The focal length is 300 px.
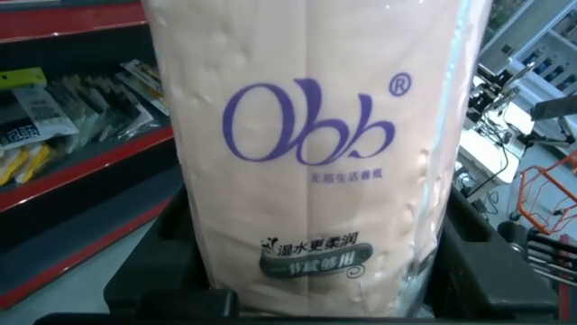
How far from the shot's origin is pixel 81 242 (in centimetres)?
103.2

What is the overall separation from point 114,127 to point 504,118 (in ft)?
5.036

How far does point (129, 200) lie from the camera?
1.154 metres

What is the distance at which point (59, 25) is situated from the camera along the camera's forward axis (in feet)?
1.699

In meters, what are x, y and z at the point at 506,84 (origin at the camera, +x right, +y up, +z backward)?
(1.088, 0.390, -1.463)

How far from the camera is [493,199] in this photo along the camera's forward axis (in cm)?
217.0

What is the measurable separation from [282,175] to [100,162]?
3.006 ft

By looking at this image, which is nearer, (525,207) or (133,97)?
(133,97)

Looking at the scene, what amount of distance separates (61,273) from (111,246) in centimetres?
17.2

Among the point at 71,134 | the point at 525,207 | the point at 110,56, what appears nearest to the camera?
the point at 71,134

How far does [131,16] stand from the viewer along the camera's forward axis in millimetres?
596

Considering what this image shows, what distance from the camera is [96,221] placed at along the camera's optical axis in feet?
3.541

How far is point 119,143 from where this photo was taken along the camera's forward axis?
848 millimetres

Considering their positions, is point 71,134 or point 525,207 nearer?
point 71,134

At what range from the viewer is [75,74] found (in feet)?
2.816

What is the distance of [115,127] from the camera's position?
0.847 metres

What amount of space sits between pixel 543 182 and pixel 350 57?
3.190 m

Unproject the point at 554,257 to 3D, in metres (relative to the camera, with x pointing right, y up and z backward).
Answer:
(1.167, -0.408, -1.291)

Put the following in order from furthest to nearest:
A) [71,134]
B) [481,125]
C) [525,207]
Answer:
[525,207]
[481,125]
[71,134]

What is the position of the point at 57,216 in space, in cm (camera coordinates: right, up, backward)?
(-76.0, -17.5, -99.2)

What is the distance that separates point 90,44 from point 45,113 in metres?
0.269

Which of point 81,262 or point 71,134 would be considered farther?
point 81,262

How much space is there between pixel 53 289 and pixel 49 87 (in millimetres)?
689
